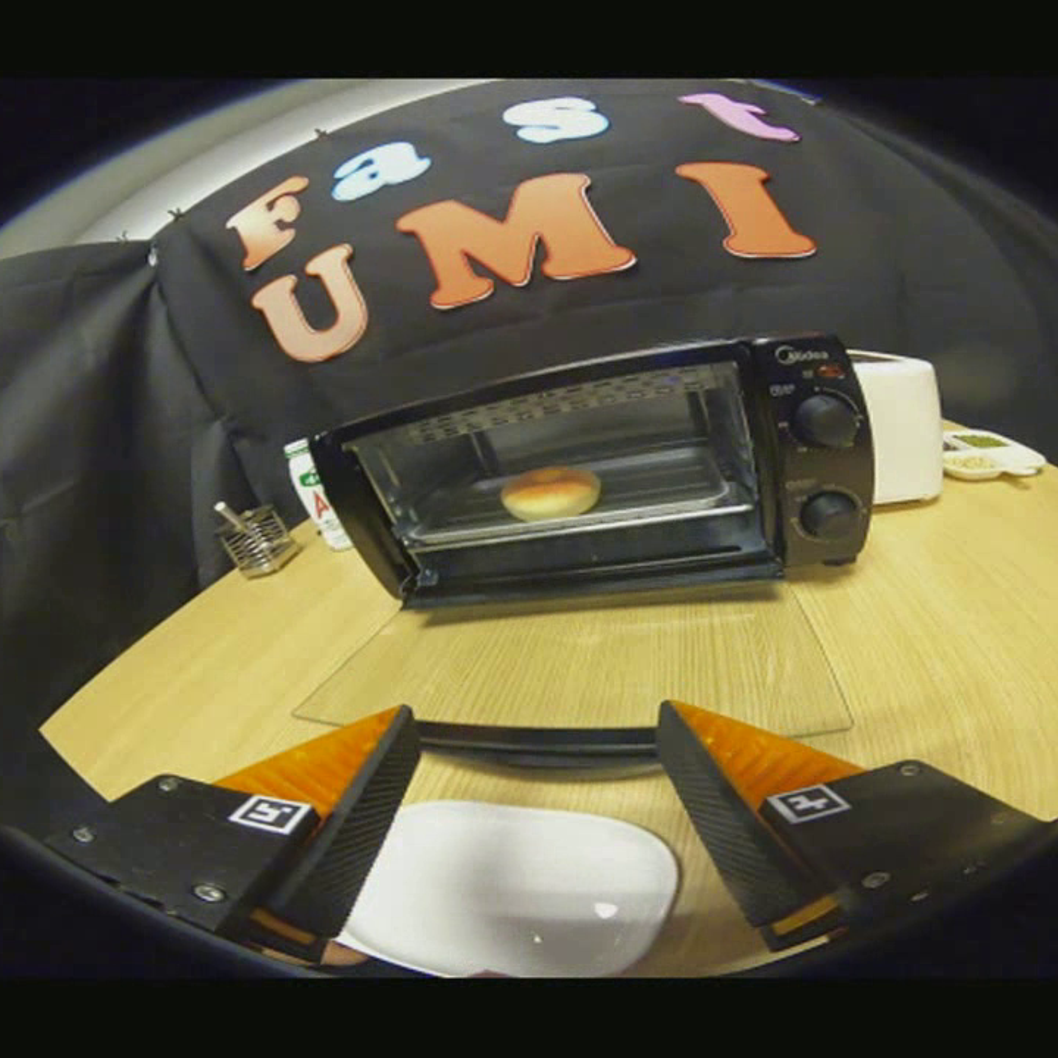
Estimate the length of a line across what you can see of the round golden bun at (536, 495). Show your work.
Actual size ~ 7.1 cm
Edges: (500, 499), (599, 489)
Apparent size = sqrt((599 - 500)**2 + (499 - 489)**2) = 100 px
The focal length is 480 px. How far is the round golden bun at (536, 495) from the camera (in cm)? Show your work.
Depth = focal length * actual size / apparent size = 480 * 7.1 / 100 = 34.1 cm
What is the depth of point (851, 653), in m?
0.205
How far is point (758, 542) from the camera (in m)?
0.271
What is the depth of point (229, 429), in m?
1.005
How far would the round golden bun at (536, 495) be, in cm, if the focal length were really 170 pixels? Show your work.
Depth = focal length * actual size / apparent size = 170 * 7.1 / 100 = 12.1 cm
